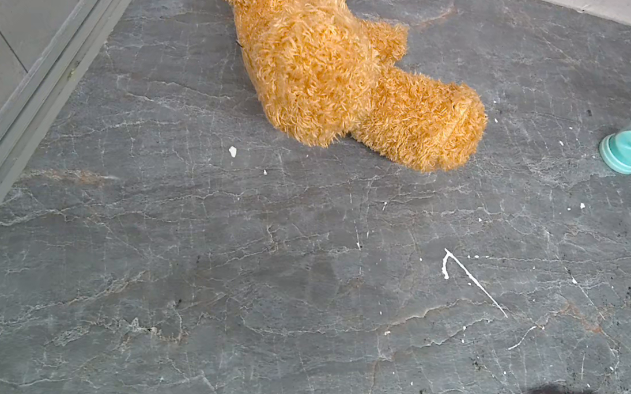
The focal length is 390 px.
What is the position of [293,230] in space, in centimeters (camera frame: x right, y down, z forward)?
(-1.6, 2.6, 31.7)

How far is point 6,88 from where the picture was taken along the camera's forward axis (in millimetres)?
411

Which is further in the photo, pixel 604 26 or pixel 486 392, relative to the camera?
pixel 604 26

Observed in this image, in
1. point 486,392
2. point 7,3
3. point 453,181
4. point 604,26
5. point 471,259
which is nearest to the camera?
point 486,392

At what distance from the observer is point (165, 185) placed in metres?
0.330

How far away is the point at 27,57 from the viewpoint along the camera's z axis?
428 millimetres

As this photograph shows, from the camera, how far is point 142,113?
0.362m

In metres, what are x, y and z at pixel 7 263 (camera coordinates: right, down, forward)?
(-0.219, 0.046, 0.293)

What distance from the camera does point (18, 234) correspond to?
303mm

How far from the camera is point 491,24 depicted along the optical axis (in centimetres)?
45.9

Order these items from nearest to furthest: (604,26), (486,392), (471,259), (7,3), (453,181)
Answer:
(486,392)
(471,259)
(453,181)
(7,3)
(604,26)

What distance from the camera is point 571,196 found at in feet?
1.158

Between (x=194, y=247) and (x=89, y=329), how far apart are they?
0.279ft

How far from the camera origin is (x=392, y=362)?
0.274 metres

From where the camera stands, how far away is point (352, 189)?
339 mm

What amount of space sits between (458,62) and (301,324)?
317 millimetres

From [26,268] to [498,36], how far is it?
0.507 meters

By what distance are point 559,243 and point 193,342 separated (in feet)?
1.030

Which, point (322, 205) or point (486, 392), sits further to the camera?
point (322, 205)

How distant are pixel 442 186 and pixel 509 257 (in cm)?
8.1

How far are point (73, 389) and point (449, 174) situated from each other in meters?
0.328

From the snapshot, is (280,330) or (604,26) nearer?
(280,330)

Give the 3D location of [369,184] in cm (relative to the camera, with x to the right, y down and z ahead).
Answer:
(4.9, -1.0, 34.3)
